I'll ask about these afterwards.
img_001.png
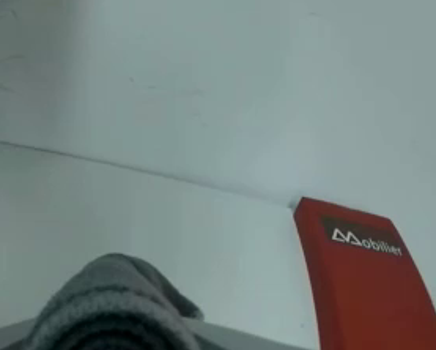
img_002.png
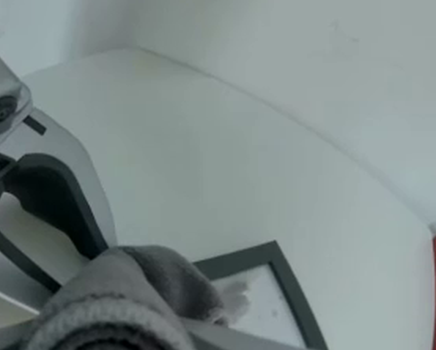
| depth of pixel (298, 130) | 0.383 metres |
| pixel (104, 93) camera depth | 0.310 metres |
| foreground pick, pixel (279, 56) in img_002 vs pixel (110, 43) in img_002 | Pixel (279, 56) in img_002 |
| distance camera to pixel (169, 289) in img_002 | 0.118 metres |
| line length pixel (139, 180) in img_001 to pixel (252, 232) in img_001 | 0.190 metres |
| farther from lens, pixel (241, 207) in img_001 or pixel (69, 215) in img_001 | Pixel (241, 207) in img_001 |
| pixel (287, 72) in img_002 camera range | 0.382 metres |
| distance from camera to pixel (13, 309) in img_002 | 0.099 metres |
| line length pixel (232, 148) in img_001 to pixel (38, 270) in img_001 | 0.315 metres |
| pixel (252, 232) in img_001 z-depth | 0.338 metres |
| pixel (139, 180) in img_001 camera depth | 0.373 metres |
